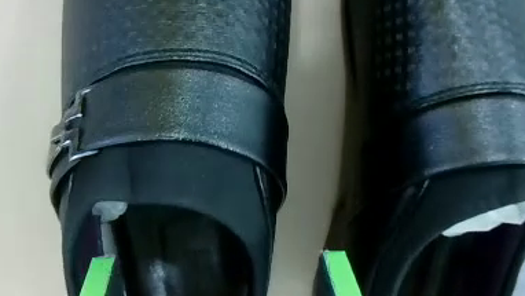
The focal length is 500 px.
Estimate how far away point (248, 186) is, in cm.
13.1
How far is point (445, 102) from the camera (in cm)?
14.8
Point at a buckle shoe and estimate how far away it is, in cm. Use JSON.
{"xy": [172, 0], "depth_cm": 14.5}
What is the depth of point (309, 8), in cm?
21.1
